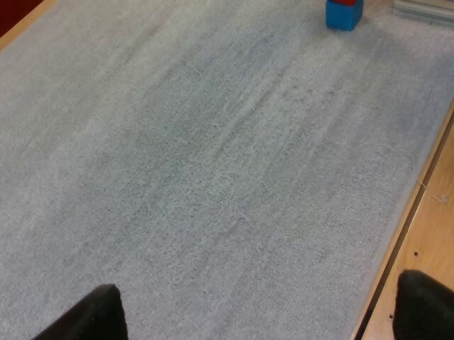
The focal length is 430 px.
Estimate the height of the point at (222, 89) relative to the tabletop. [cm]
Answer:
It's 0.0 cm up.
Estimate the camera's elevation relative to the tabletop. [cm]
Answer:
It's 41.0 cm up.
